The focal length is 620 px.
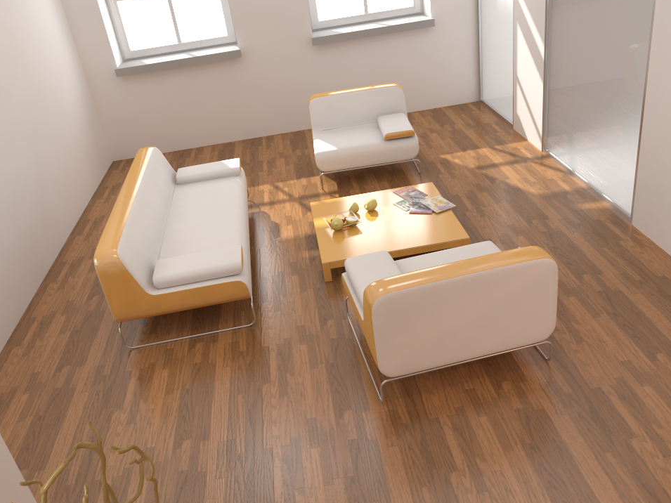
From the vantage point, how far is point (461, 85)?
7137mm

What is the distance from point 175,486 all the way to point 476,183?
11.5 ft

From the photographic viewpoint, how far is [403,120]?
561 cm

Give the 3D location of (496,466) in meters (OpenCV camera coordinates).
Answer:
(0.69, 0.92, 2.68)

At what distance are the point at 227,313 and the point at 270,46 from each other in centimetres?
375

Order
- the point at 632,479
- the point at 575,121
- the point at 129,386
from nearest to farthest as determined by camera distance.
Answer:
the point at 632,479 < the point at 129,386 < the point at 575,121

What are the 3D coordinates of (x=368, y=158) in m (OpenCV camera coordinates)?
(0.29, -0.81, 5.43)

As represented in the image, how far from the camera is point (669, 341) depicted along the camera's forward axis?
323cm

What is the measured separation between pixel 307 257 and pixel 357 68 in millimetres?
3204

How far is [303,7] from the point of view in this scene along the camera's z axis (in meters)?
6.55

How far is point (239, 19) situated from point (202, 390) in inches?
177

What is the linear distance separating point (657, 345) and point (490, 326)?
0.96 meters

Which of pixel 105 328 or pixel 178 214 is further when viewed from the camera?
pixel 178 214

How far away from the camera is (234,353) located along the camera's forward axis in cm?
363

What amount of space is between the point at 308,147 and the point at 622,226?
3.36 meters

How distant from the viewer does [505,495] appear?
100 inches

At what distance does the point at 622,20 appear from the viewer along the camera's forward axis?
402 cm

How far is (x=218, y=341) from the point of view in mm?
3751

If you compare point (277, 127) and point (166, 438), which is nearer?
point (166, 438)

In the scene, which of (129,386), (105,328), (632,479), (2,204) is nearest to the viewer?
(632,479)

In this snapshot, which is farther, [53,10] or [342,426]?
[53,10]

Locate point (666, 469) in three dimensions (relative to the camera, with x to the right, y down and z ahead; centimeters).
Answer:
(135, 89, 255)

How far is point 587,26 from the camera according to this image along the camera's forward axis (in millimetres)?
4482
